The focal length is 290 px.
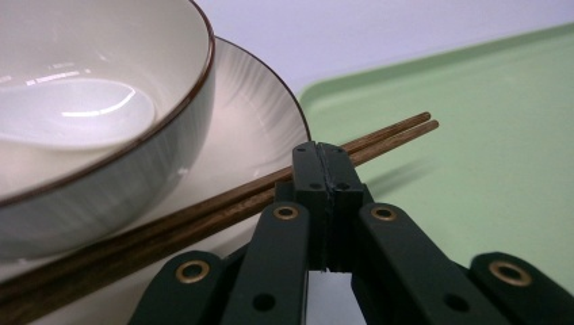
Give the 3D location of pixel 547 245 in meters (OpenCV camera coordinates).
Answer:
(0.130, 0.041, 0.145)

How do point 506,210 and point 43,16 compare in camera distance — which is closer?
point 43,16

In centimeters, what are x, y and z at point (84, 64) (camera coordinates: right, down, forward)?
(-9.3, -4.5, 13.4)

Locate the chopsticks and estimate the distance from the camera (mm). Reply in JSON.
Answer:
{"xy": [203, 206], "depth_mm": 110}

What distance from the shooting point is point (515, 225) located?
0.150 metres

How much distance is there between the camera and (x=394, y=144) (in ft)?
0.564

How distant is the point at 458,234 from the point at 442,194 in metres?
0.023

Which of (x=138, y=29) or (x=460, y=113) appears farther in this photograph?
(x=460, y=113)

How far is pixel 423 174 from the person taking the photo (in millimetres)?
163

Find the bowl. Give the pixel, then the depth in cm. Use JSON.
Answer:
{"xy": [134, 168], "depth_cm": 7.0}

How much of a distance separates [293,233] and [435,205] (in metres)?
0.116

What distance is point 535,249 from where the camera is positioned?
14.3cm

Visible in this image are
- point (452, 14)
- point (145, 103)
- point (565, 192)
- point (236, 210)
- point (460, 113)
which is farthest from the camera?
point (452, 14)

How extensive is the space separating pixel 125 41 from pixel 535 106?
26.5cm

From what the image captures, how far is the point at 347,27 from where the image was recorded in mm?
250

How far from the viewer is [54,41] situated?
0.419 feet

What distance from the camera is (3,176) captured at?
4.53 inches

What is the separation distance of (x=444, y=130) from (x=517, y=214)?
2.40 inches

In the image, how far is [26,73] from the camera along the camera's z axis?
12.7cm
